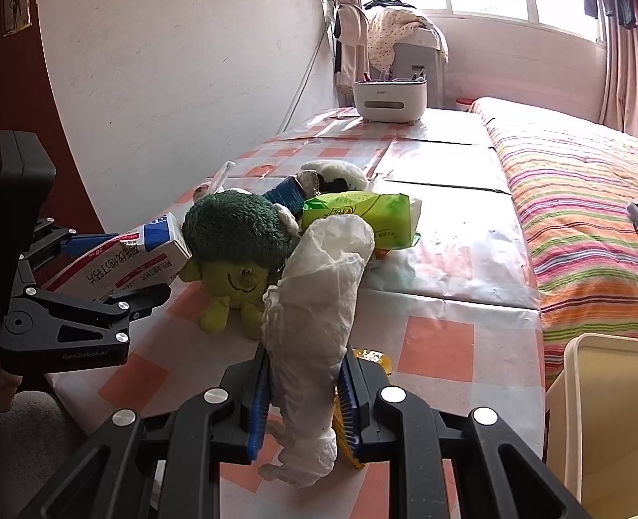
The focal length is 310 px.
which one is more distant the spot at pixel [315, 187] or the spot at pixel [413, 465] spot at pixel [315, 187]
Nearer to camera: the spot at pixel [329, 238], or the spot at pixel [247, 318]? spot at pixel [329, 238]
For this image, determine the depth of the spot at pixel [429, 114]. (in m) Digits only. 0.851
What's the range from the camera to the spot at pixel [387, 201] in m? Digits only. 0.239
Could you estimate how far the spot at pixel [244, 333] is from the camera in m? Digits only. 0.248
What is the true 3D distance from the spot at pixel [413, 465] to the spot at pixel [315, 187] in m? Digits only. 0.348
how far the spot at pixel [429, 114] from the spot at pixel [244, 333]
(in m) Digits only. 0.900
The spot at pixel [387, 201] from the spot at pixel [247, 318], distance in m? Digits only. 0.149
